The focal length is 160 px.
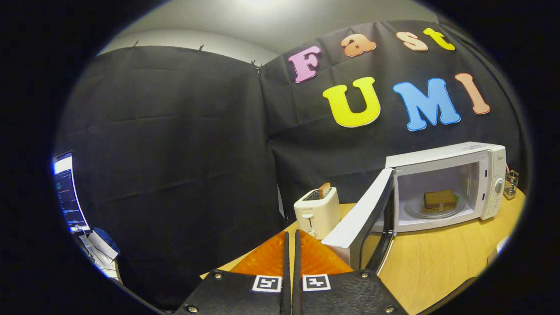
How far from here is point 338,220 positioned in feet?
1.82

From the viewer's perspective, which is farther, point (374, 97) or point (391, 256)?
point (374, 97)

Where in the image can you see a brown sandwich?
(439, 199)

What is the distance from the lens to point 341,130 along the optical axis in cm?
84.9

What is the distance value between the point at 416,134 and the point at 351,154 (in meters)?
0.38

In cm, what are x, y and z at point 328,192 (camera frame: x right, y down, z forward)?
(17.6, 14.7, 56.4)

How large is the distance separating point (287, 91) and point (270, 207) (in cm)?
90.9

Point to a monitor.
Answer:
[67, 194]

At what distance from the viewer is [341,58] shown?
0.79m

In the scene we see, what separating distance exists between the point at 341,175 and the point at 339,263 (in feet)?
2.79

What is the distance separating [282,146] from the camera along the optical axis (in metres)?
1.10

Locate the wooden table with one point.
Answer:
(438, 266)

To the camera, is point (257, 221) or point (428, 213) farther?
point (257, 221)

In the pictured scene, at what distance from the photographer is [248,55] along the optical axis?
1.62 m

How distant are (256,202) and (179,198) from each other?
0.46 m

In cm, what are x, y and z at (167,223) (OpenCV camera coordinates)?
(-54.9, 34.0, 57.9)

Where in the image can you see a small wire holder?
(511, 183)

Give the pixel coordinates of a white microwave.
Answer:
(468, 182)

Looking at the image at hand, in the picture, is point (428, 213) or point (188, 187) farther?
point (188, 187)

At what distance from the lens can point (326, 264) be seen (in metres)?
0.08

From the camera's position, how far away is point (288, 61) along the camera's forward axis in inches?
40.90

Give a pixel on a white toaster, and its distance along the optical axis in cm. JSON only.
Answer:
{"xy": [316, 213], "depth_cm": 48.1}

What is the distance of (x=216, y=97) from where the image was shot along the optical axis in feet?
2.97
